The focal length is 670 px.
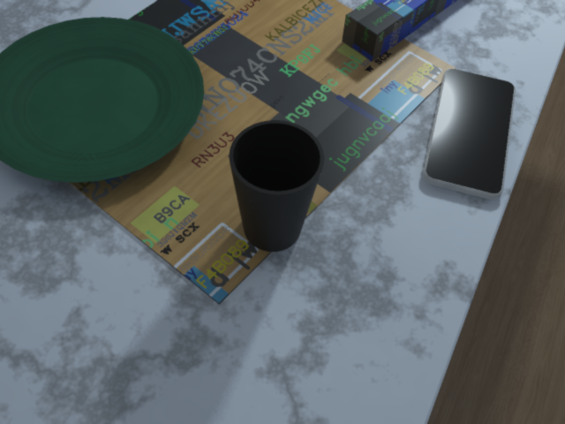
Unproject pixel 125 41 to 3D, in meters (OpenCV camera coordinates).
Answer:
(-0.157, -0.171, 0.674)

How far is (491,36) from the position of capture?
726 mm

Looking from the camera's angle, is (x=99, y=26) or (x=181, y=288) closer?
(x=181, y=288)

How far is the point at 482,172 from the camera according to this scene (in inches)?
23.84

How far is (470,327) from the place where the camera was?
1214 millimetres

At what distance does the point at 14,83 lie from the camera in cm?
63.6

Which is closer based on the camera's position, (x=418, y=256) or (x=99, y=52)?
(x=418, y=256)

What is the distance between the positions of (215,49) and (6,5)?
0.763ft

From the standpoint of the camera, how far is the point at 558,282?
50.23 inches

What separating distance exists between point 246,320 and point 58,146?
23.9cm

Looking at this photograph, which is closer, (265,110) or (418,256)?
(418,256)

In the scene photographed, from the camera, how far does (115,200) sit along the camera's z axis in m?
0.579

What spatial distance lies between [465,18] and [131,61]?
367 mm

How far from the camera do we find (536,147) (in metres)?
1.464

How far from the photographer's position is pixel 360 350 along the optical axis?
0.515m

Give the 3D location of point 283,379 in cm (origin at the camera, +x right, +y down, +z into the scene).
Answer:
(0.1, 12.5, 49.9)

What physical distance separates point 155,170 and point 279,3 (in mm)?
260
